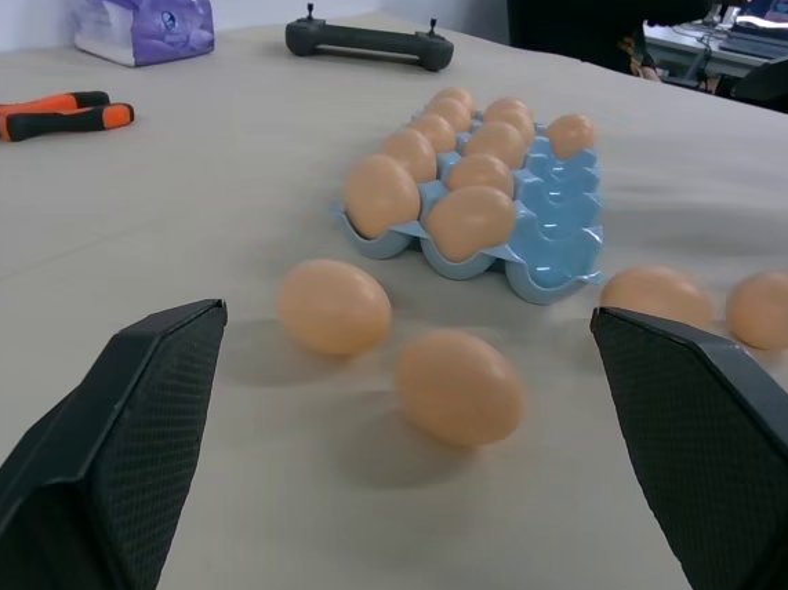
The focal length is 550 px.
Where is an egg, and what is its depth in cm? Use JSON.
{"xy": [460, 389], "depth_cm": 17.4}
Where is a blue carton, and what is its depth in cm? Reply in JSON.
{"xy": [548, 257], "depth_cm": 27.7}
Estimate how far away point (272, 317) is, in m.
0.241
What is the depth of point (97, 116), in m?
0.406
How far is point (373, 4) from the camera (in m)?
0.965
